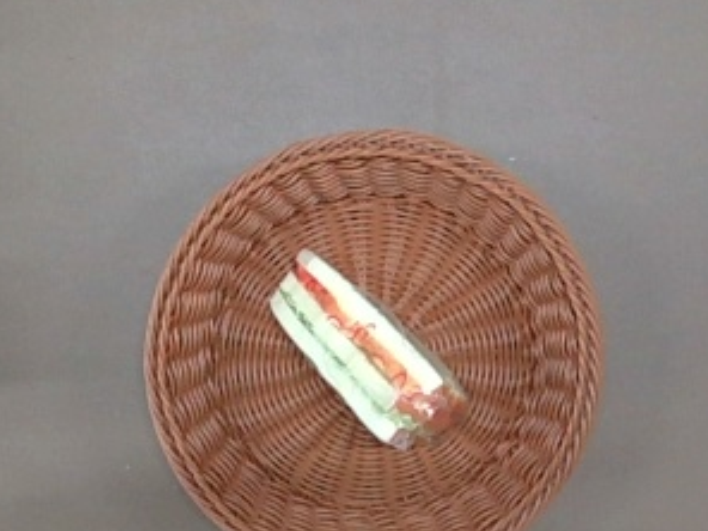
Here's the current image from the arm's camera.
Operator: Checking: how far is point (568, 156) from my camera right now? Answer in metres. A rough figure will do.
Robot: 0.62m
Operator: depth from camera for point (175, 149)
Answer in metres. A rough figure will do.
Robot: 0.62m
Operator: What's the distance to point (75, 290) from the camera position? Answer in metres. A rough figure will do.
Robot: 0.62m
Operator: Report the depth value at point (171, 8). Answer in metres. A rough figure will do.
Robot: 0.62m
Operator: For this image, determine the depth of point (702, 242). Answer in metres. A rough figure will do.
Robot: 0.62m
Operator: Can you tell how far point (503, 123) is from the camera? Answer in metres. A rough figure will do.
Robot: 0.62m
